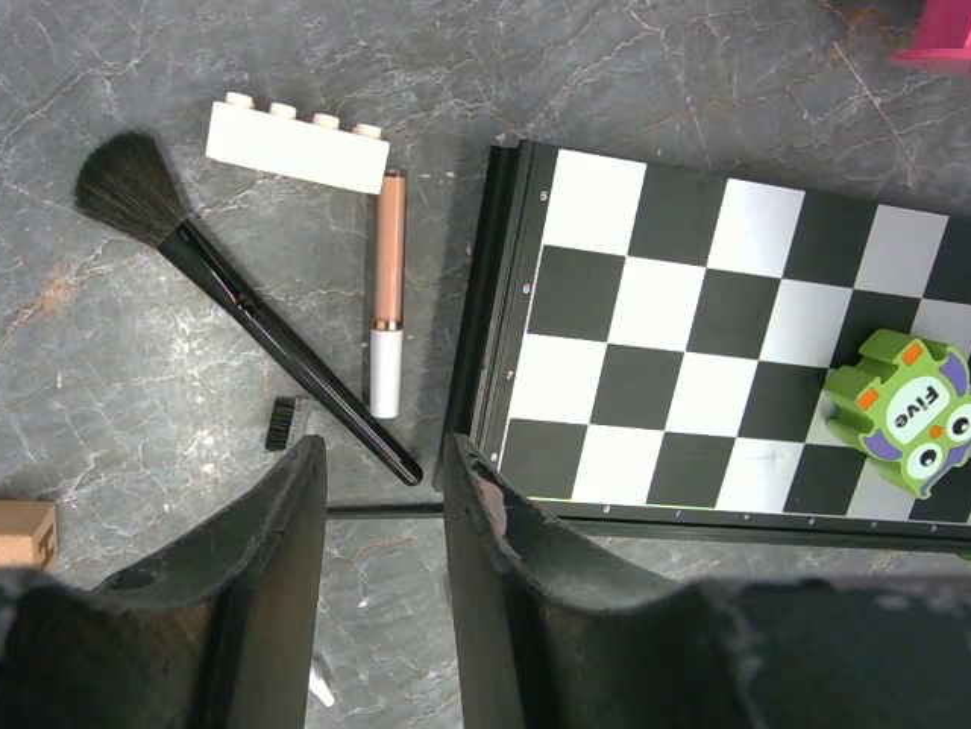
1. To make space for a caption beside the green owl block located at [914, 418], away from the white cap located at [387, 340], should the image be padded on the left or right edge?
Right
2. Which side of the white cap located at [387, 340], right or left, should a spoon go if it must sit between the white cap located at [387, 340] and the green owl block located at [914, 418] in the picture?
Right
